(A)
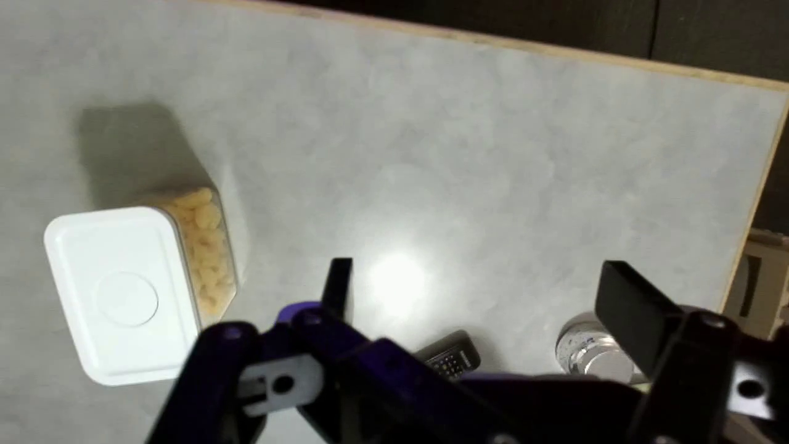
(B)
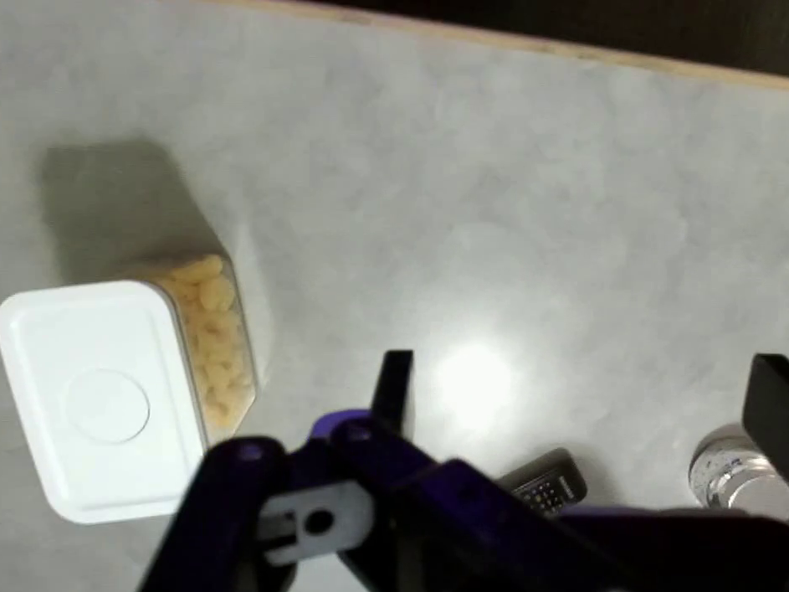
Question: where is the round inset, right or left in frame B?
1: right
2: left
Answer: 2

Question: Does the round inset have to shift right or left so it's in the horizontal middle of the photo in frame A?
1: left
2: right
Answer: 2

